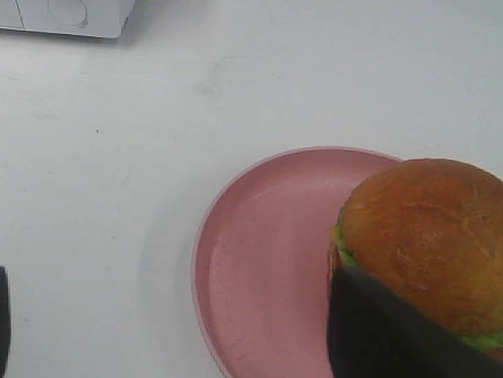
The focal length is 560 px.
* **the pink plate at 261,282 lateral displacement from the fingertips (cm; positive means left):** -6.2
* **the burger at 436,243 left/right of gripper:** right
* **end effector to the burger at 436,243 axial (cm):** 13.5
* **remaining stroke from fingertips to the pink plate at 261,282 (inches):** 8.0
